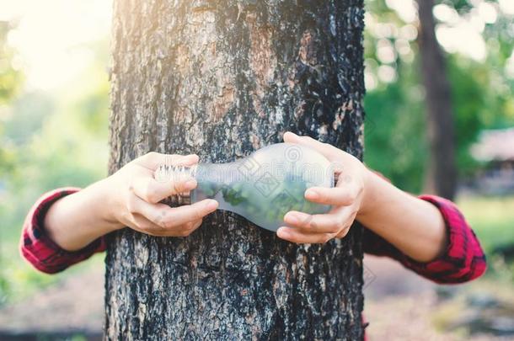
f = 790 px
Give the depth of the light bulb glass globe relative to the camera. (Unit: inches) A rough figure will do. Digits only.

31

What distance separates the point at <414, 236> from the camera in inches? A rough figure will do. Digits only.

37

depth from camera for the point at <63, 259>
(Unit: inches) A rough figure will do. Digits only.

38

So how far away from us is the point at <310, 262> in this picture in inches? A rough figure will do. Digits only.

35

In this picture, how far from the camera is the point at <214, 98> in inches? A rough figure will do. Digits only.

34

